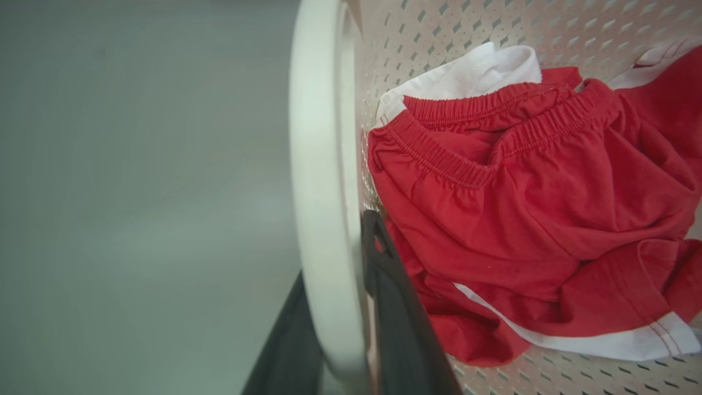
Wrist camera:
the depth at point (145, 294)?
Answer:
approx. 13.1 inches
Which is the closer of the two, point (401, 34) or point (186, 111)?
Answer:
point (401, 34)
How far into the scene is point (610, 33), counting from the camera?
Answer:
approx. 6.3 inches
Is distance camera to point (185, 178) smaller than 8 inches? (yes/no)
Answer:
no
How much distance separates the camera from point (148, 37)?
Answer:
approx. 13.4 inches
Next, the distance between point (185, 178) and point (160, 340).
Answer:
approx. 8.2 inches
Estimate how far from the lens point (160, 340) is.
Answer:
approx. 12.8 inches
